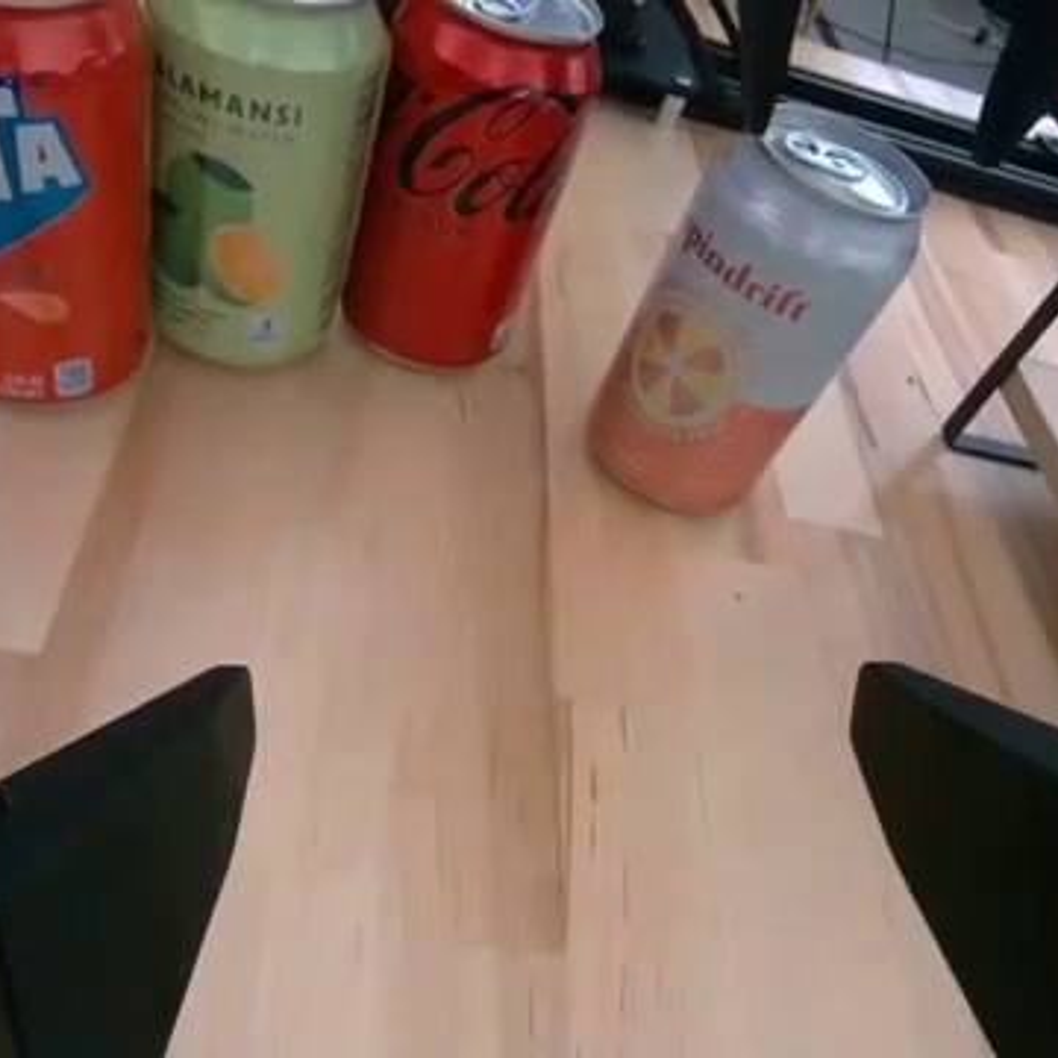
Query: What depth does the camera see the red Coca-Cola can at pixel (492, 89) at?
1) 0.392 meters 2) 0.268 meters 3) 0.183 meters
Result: 2
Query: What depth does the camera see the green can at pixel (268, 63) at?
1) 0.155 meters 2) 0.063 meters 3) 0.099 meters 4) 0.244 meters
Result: 4
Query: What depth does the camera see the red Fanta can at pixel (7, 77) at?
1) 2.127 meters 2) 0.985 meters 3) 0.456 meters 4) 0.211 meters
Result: 4
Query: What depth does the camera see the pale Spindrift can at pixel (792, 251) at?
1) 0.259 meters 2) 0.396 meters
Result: 1
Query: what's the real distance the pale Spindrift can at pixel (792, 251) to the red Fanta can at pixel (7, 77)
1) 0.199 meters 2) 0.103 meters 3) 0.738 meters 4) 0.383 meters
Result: 1
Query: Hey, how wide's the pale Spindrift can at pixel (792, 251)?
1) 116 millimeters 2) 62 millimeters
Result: 2
